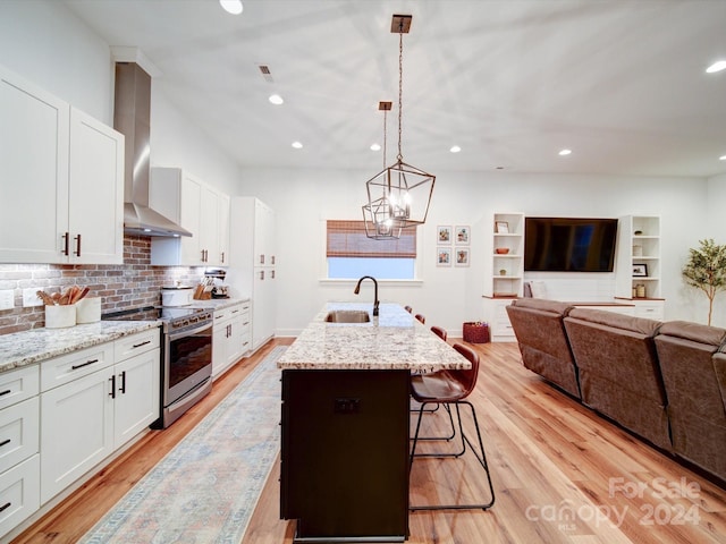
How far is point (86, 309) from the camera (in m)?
2.26
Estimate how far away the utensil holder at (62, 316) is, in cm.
208.6
